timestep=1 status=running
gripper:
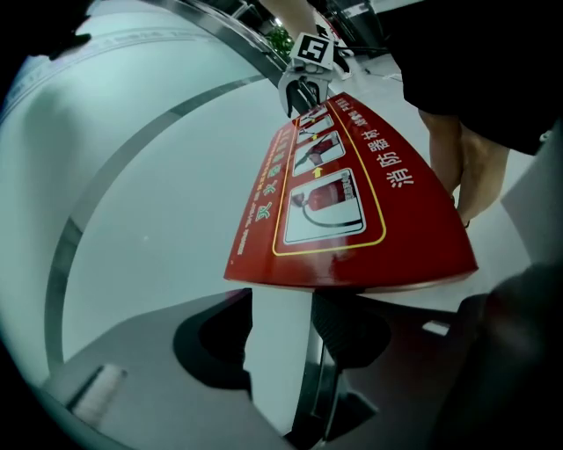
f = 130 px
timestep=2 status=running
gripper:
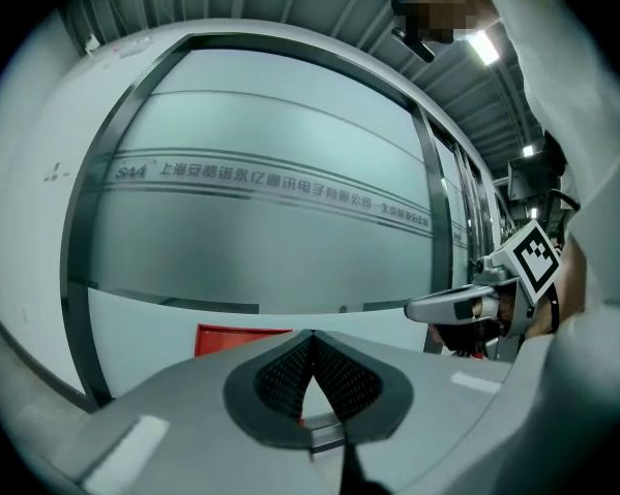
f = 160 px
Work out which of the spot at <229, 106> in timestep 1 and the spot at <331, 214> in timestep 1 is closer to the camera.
the spot at <331, 214> in timestep 1
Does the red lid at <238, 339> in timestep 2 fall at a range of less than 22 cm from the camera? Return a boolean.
false
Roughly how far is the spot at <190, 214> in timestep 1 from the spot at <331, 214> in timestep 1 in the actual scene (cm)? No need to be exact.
25 cm
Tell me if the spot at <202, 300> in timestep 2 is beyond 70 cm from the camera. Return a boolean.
false
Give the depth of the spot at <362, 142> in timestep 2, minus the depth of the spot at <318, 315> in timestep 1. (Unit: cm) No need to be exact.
73 cm
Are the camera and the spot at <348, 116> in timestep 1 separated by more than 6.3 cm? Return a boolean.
true
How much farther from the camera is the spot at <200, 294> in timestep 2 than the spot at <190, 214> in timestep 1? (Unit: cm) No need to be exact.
27 cm
